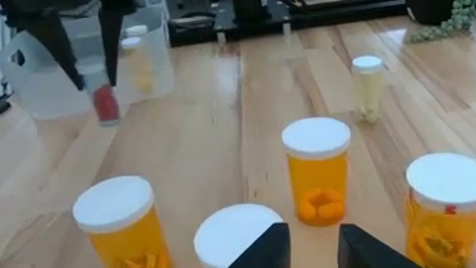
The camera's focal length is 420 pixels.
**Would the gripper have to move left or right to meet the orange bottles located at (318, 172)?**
right

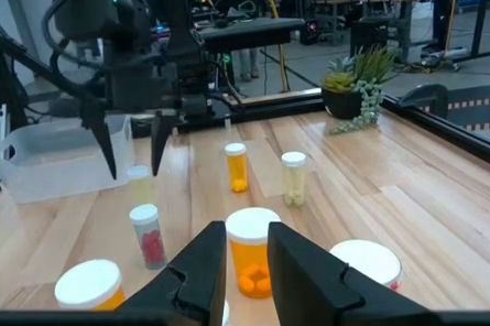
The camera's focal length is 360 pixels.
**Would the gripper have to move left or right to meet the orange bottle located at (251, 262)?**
right

